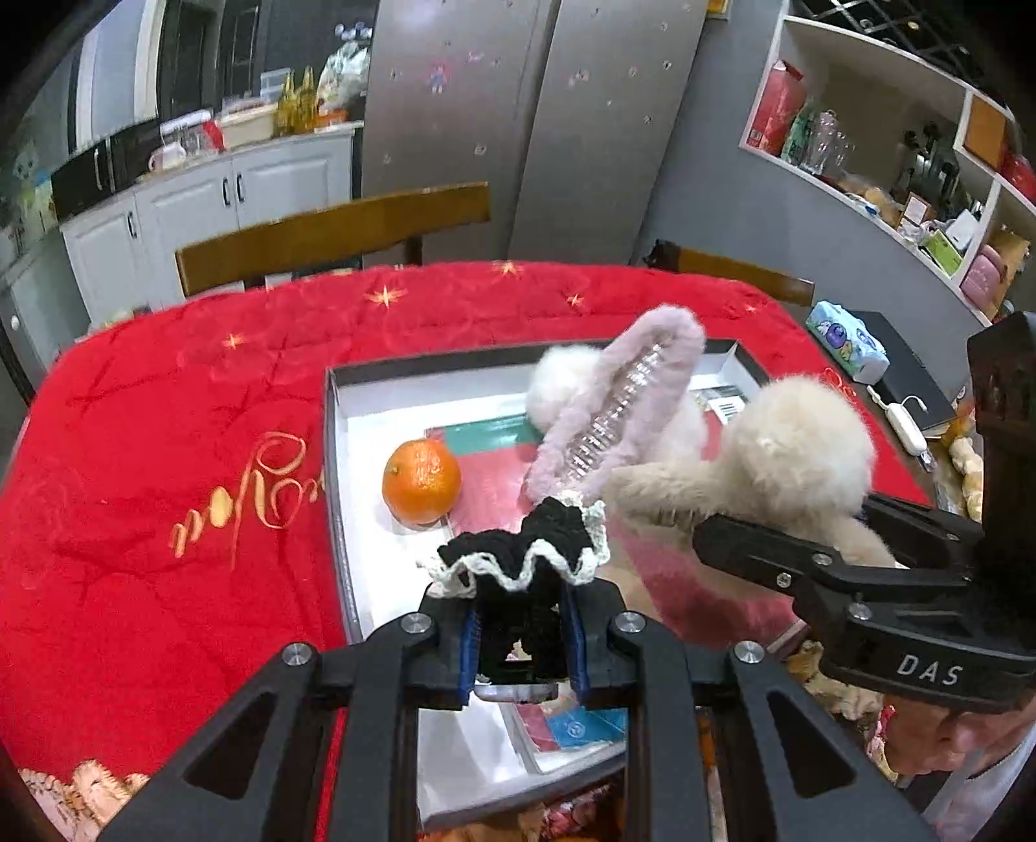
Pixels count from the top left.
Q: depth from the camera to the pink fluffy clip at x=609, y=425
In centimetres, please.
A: 19.0 centimetres.
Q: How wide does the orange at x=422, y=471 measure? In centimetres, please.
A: 3.5 centimetres.
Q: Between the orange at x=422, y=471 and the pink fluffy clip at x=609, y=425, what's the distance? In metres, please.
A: 0.091 metres.
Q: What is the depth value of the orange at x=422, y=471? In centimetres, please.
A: 16.8 centimetres.
